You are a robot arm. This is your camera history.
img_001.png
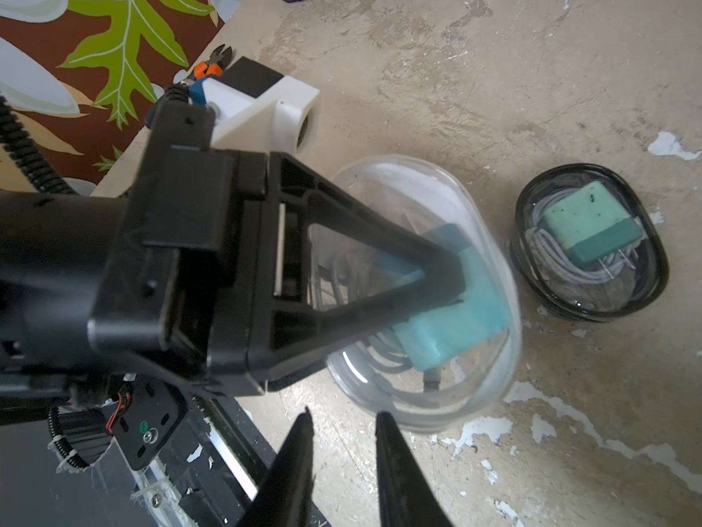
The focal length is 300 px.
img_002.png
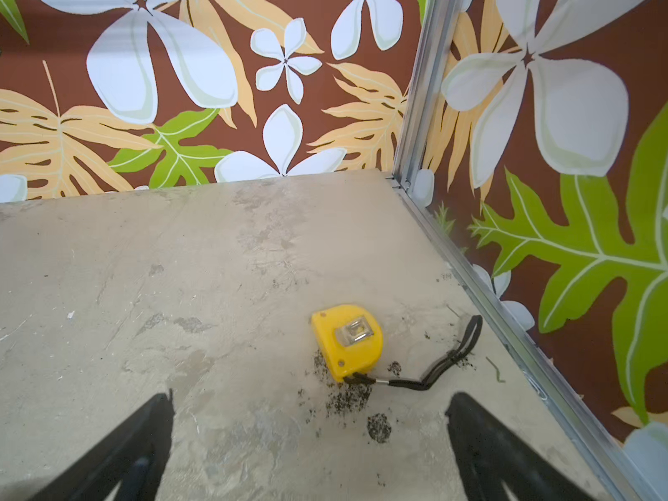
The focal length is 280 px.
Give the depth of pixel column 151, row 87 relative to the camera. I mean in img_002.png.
Roughly 0.36 meters
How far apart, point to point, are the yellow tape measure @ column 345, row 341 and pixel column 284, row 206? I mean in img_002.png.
Roughly 0.23 meters
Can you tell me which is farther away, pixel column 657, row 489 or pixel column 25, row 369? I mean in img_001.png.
Pixel column 657, row 489
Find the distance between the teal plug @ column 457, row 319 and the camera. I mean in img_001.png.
Roughly 0.11 meters
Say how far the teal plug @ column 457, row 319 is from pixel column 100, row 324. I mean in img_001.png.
Roughly 0.10 meters
